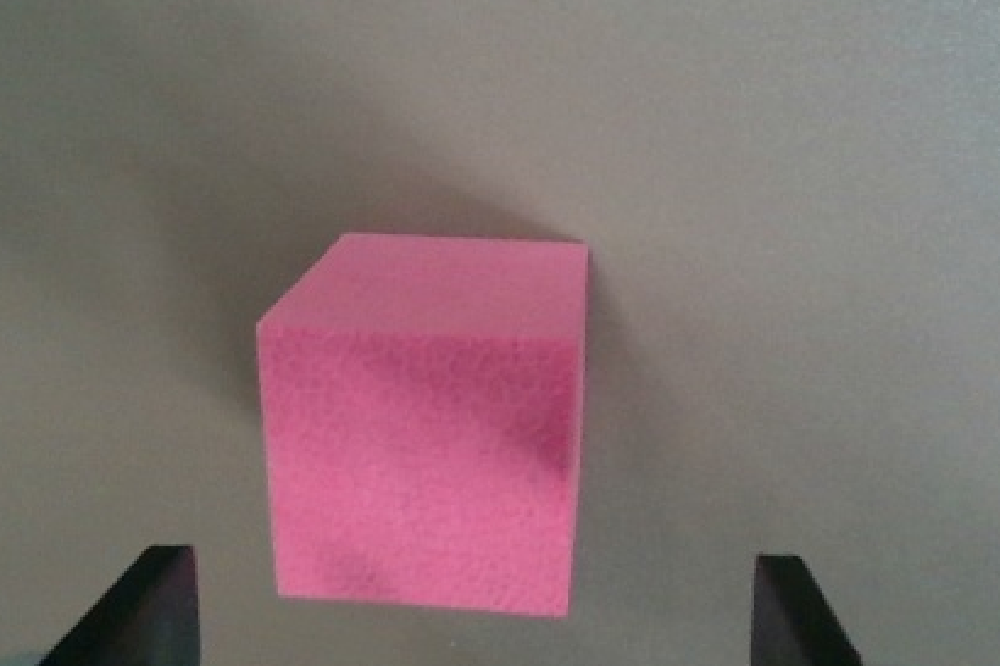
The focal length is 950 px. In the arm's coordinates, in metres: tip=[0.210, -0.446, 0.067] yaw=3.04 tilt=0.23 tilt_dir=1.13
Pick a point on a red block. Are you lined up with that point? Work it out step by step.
Red block: pixel (425, 425)
Where the gripper would land: (486, 558)
Error right in the picture ≈ -0.010 m
Error up in the picture ≈ 0.027 m
Picture right, in the arm's axes = (cos(yaw), sin(yaw)) = (cos(3.04), sin(3.04)) = (-0.995, 0.101)
Picture up, in the arm's axes = (-sin(yaw), cos(yaw)) = (-0.101, -0.995)
Move = error right × picture right + error up × picture up = -0.010 × (-0.995, 0.101) + 0.027 × (-0.101, -0.995) = (0.007, -0.028) m
Goal = tip + move = (0.210, -0.446) + (0.007, -0.028) = (0.217, -0.474) m
Distance to move = √(0.007² + (-0.028)²) = 0.029 m
Lined up (within 0.02 m)? 0.029 ≥ 0.02, so no
